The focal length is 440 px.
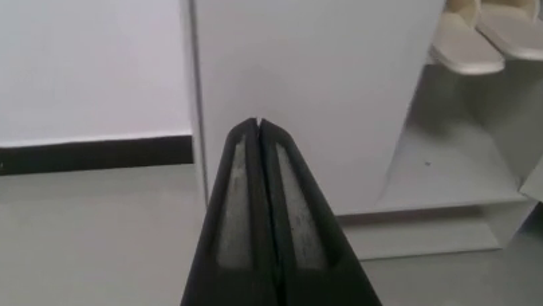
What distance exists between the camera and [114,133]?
2.736ft

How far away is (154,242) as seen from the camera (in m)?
0.786

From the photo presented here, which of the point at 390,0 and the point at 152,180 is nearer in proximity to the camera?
the point at 390,0

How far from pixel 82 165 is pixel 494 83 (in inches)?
30.69

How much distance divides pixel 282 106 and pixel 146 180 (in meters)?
0.451

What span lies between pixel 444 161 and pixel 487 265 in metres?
0.221

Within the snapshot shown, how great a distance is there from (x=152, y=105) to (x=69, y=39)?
18.7 centimetres

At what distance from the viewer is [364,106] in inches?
21.73

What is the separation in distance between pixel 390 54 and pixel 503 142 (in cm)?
38.4

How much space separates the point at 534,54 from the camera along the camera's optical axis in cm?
60.0

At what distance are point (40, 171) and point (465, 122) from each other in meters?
0.826

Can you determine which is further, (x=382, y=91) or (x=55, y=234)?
(x=55, y=234)

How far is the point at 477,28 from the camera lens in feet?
2.156

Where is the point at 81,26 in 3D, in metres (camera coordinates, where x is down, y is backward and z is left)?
(-0.210, -0.688, 0.316)

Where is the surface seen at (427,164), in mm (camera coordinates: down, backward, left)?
(19, -765, -257)

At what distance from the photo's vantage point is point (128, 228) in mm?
799

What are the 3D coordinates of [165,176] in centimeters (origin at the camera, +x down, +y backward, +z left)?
(4.8, -88.4, 22.2)

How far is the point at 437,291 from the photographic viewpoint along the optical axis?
2.572ft

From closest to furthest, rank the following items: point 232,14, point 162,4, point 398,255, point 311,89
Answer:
point 232,14
point 311,89
point 162,4
point 398,255

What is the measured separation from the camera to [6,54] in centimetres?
69.4

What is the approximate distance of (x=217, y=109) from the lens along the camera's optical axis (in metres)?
0.511

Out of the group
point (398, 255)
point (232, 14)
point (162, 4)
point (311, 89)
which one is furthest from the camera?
point (398, 255)

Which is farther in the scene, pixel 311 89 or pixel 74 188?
pixel 74 188
